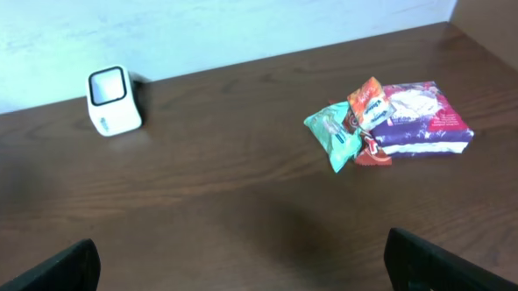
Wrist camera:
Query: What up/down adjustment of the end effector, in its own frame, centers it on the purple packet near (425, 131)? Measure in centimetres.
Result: 6.4 cm down.
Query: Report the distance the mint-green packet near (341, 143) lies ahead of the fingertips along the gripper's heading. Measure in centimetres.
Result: 33.1 cm.
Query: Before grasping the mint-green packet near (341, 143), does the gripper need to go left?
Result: No.
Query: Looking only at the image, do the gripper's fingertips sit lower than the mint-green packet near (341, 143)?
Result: Yes.
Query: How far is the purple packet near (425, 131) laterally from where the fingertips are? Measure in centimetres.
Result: 27.1 cm to the right.
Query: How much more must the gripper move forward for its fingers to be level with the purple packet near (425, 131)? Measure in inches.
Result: 12.4 in.
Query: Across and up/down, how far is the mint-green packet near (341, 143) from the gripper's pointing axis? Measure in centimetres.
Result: 16.0 cm to the right; 9.0 cm down.
